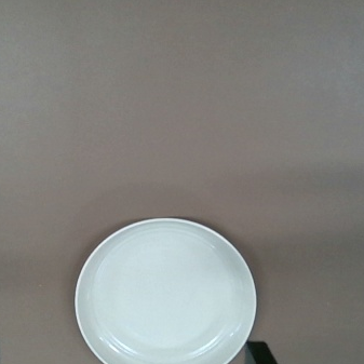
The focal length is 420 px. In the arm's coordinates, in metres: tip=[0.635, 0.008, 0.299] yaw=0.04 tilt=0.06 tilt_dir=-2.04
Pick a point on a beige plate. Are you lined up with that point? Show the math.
Beige plate: pixel (165, 299)
Where the gripper would land: (147, 207)
Offset right in the picture ≈ 0.019 m
Offset up in the picture ≈ -0.107 m
Picture right, in the arm's axes = (cos(yaw), sin(yaw)) = (cos(0.04), sin(0.04)) = (0.999, 0.040)
Picture up, in the arm's axes = (-sin(yaw), cos(yaw)) = (-0.040, 0.999)
Move = offset right × picture right + offset up × picture up = 0.019 × (0.999, 0.040) + (-0.107) × (-0.040, 0.999) = (0.023, -0.106) m
New position = tip + move = (0.635, 0.008) + (0.023, -0.106) = (0.658, -0.098) m
Distance to move = √(0.023² + (-0.106)²) = 0.108 m
Lined up (within 0.02 m)? 0.108 ≥ 0.02, so no
